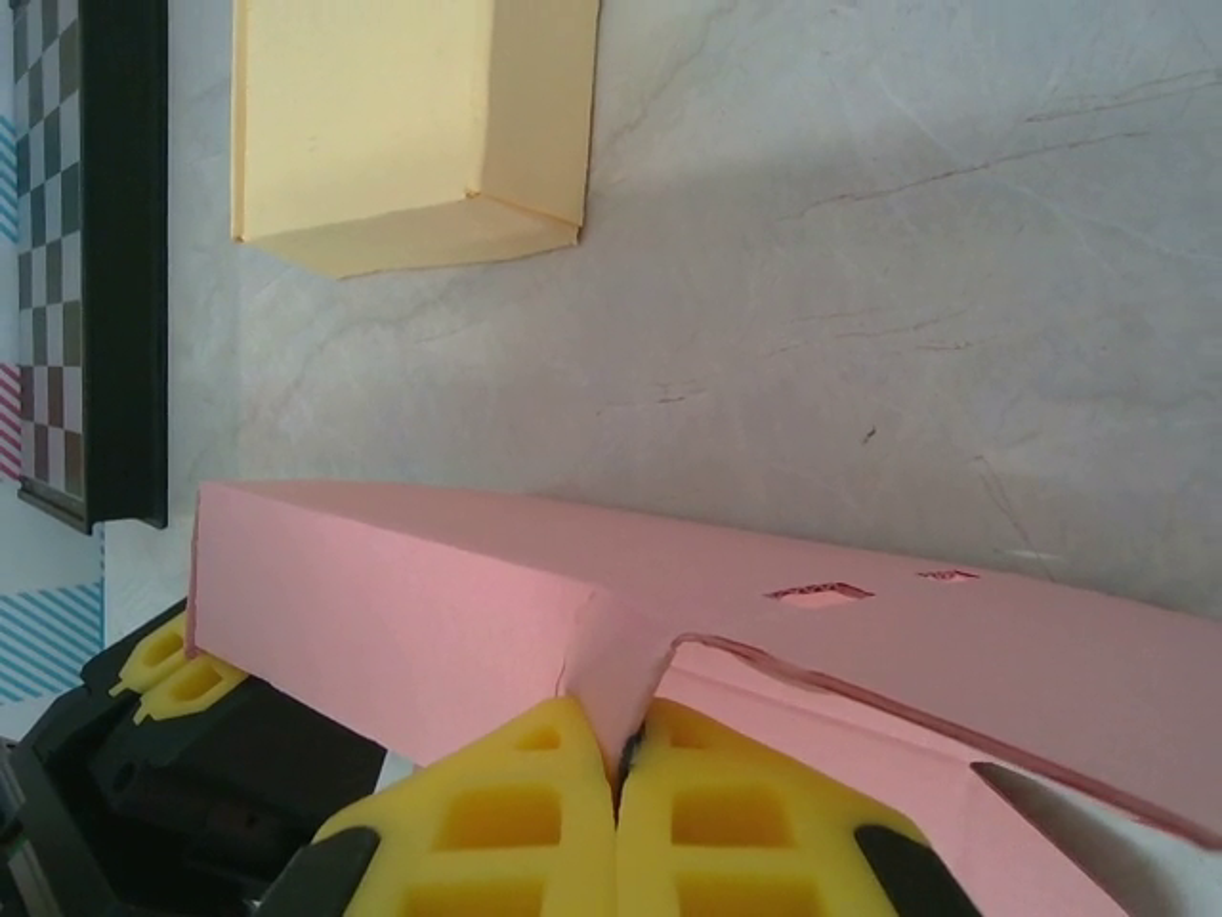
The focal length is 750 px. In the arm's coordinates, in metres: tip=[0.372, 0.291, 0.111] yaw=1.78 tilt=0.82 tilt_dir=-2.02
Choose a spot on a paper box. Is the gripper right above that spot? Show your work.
Paper box: pixel (413, 132)
Where the gripper would land: (900, 617)
Error right in the image ≈ -0.118 m
Error up in the image ≈ 0.130 m
Image right, in the arm's axes = (cos(yaw), sin(yaw)) = (cos(1.78), sin(1.78)) = (-0.208, 0.978)
Image up, in the arm's axes = (-sin(yaw), cos(yaw)) = (-0.978, -0.208)
Move = error right · image right + error up · image up = -0.118 · (-0.208, 0.978) + 0.130 · (-0.978, -0.208) = (-0.103, -0.142) m
Goal = tip + move = (0.372, 0.291) + (-0.103, -0.142) = (0.269, 0.149) m
Length of the move = √((-0.103)² + (-0.142)²) = 0.175 m
Lined up (within 0.02 m)? 0.175 ≥ 0.02, so no
